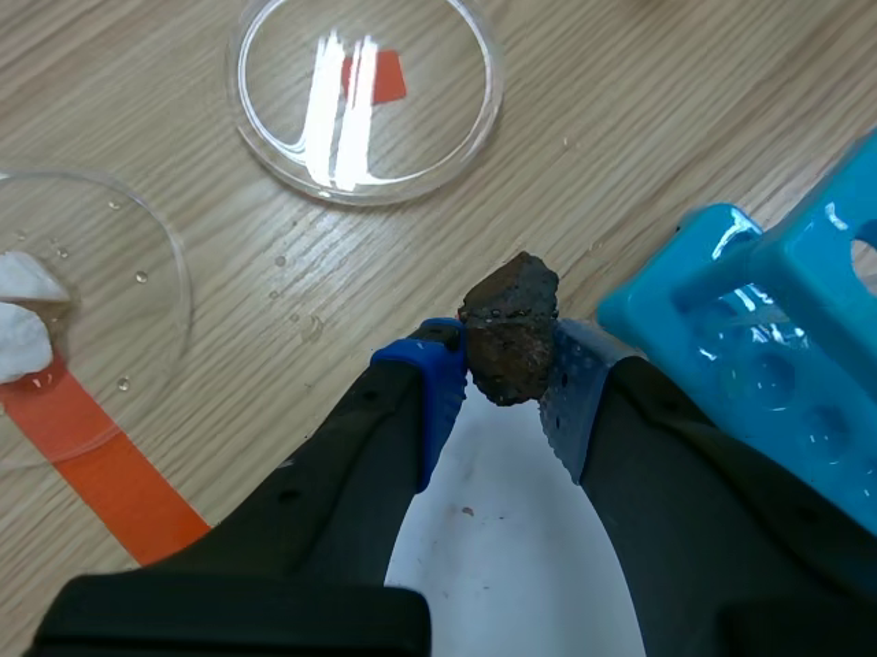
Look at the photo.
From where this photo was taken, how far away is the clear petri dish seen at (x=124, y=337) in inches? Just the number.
6.3
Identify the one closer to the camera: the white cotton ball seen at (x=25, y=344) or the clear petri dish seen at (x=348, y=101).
white cotton ball
